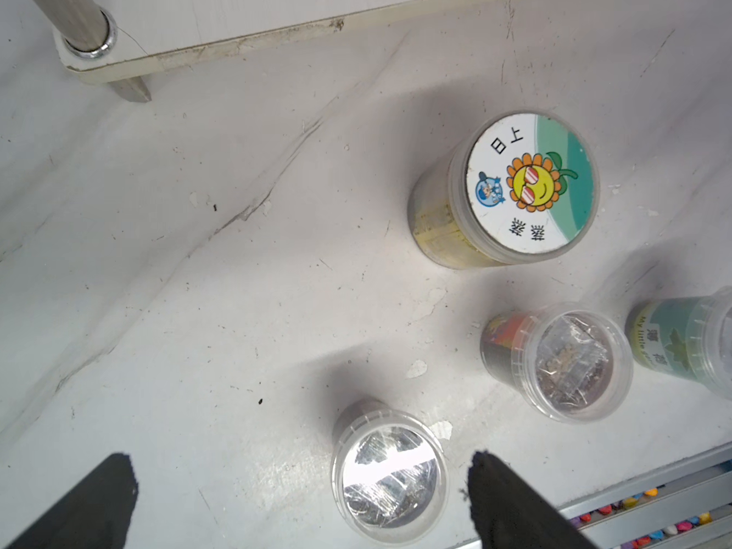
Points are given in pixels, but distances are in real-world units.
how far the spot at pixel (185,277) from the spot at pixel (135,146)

10.1cm.

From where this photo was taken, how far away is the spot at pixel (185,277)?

25.8cm.

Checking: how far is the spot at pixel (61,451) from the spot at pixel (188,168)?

21.2cm.

